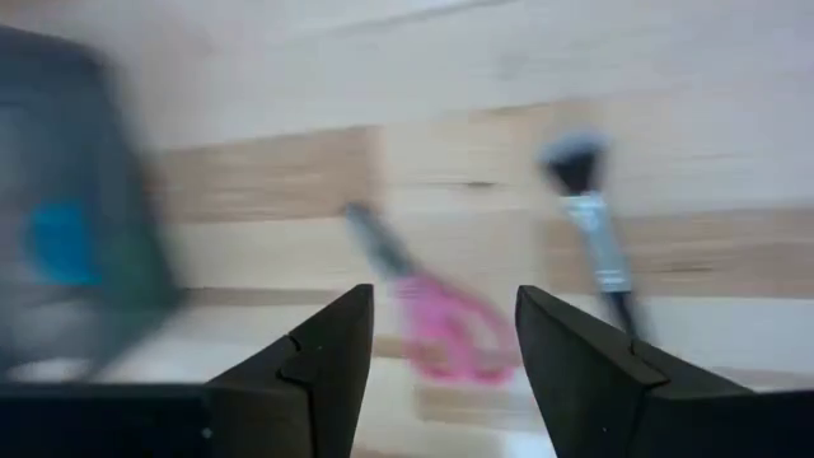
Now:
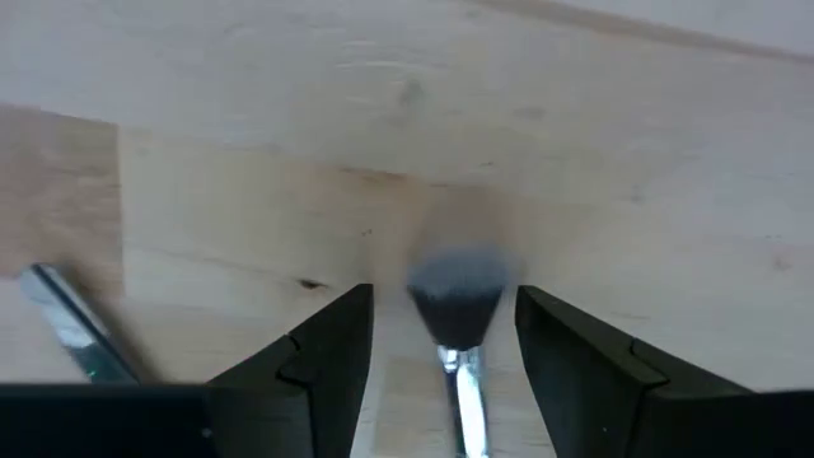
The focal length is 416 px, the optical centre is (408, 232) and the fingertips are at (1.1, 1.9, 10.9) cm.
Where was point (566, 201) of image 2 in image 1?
[631, 86]
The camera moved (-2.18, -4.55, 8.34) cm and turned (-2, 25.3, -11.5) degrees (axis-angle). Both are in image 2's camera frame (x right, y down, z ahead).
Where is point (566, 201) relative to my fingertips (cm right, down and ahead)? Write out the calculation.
Match in image 1: (631, 86)
Lens distortion: small
Without the rotation = (631, 86) rotated by (2, -25.3, 11.5) degrees = (453, 114)
Shift in x = 453 - 566 = -113 px
Pixels from centre = 453 - 408 = 45 px
Depth = (focal length · move right - pixels from centre · move ahead) / shift = (416 · (-2.18) - 45 · 8.34) / (-113) = (-906.88 - 375.3) / (-113) = -1282.18 / (-113) = 11.3 cm
Right of the camera = (x - centre x) · depth / focal length = (566 - 408) · 11.3 / 416 = 4.3 cm
Down from the camera = (y - centre y) · depth / focal length = (201 - 232) · 11.3 / 416 = -0.8 cm
From the fingertips = (right, down, depth) - fingertips = (4.3, -0.8, 11.3) - (1.1, 1.9, 10.9) = (3.2, -2.7, 0.4) cm
If I closed now, would that point be between the fingertips? no
